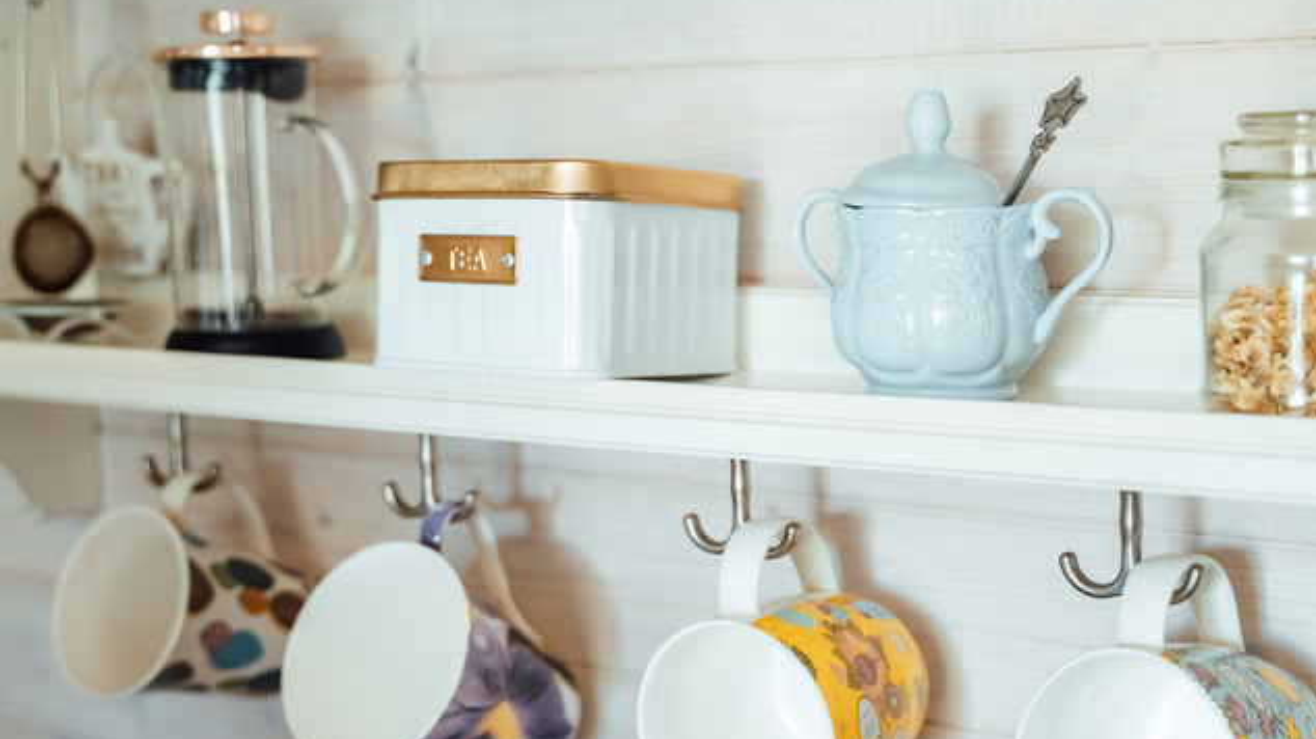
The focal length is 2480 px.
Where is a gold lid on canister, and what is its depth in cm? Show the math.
Location: (559, 183)
Endpoints: (376, 175), (737, 187)
Size in pixels = sqrt((737 - 376)^2 + (187 - 175)^2) = 361 px
Actual size: about 14.2 cm
Distance from the camera = focal length * actual size / size in pixels = 2480 * 14.2 / 361 = 97.6 cm
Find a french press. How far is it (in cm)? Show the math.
Location: (256, 194)
Endpoints: (235, 11), (272, 356)
Size in pixels = sqrt((272 - 235)^2 + (356 - 11)^2) = 347 px
Actual size: about 15.3 cm
Distance from the camera = focal length * actual size / size in pixels = 2480 * 15.3 / 347 = 109.3 cm
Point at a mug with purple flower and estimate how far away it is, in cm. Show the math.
Location: (424, 665)
Endpoints: (295, 630), (578, 708)
Size in pixels = sqrt((578 - 295)^2 + (708 - 630)^2) = 294 px
Actual size: about 12.9 cm
Distance from the camera = focal length * actual size / size in pixels = 2480 * 12.9 / 294 = 108.8 cm
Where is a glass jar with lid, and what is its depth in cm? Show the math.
Location: (1310, 270)
Endpoints: (1310, 113), (1314, 416)
Size in pixels = sqrt((1314 - 1310)^2 + (416 - 113)^2) = 303 px
Actual size: about 10.6 cm
Distance from the camera = focal length * actual size / size in pixels = 2480 * 10.6 / 303 = 86.8 cm
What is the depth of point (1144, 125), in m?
0.958
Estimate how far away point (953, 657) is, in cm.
103.5
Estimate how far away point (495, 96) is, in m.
1.114
